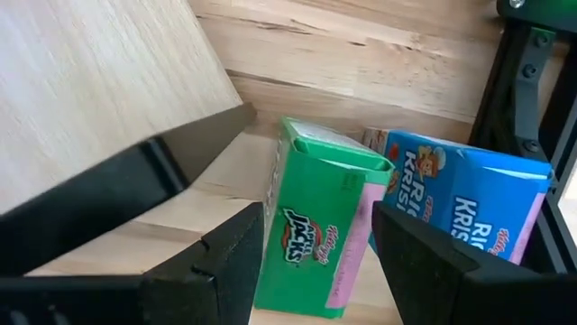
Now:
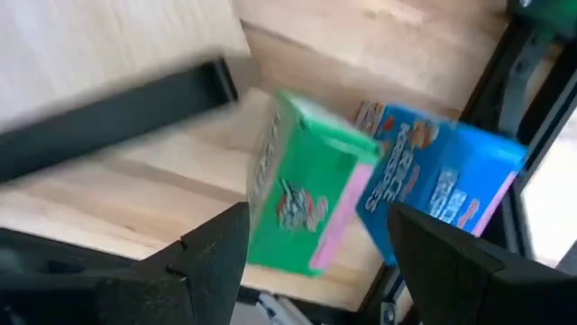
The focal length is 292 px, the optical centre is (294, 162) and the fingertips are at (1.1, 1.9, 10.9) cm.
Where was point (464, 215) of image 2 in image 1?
[494, 247]
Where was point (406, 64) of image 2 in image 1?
[404, 86]
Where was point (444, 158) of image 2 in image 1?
[457, 186]
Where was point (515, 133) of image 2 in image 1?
[535, 140]
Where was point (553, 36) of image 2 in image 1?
[554, 34]
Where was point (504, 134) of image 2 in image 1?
[523, 144]
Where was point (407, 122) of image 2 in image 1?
[412, 150]
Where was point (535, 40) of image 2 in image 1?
[536, 40]
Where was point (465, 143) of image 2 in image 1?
[476, 168]
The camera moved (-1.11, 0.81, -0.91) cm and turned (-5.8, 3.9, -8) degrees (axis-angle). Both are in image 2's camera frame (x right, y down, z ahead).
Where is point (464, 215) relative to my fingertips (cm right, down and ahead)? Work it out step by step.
Match in image 1: (494, 247)
Lens distortion: small
With the camera's turn undone = (494, 247) rotated by (5.8, -3.9, 8) degrees = (451, 237)
Shift in y = 237 - 215 = 22 px
Pixels from centre = 237 - 162 = 75 px
Depth = (focal length * move down - pixels from centre * move ahead) / shift = (292 * 0.81 - 75 * (-0.91)) / 22 = (236.52 - (-68.25)) / 22 = 304.77 / 22 = 13.9 cm
Right of the camera = (x - centre x) * depth / focal length = (464 - 294) * 13.9 / 292 = 8.1 cm
Down from the camera = (y - centre y) * depth / focal length = (215 - 162) * 13.9 / 292 = 2.5 cm
From the fingertips = (right, down, depth) - fingertips = (8.1, 2.5, 13.9) - (1.1, 1.9, 10.9) = (7.0, 0.6, 3.0) cm
Between the fingers? no
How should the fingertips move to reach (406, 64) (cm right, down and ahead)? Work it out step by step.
Match in image 1: (404, 86)
Lens distortion: small, but the point shifts too little to triangulate reliably
Depth ≈ 23.5 cm
Right of the camera = (x - centre x) * depth / focal length = (406 - 294) * 23.5 / 292 = 9.0 cm
Down from the camera = (y - centre y) * depth / focal length = (64 - 162) * 23.5 / 292 = -7.9 cm
From the fingertips = (right, down, depth) - fingertips = (9.0, -7.9, 23.5) - (1.1, 1.9, 10.9) = (7.9, -9.8, 12.6) cm
Between the fingers? no
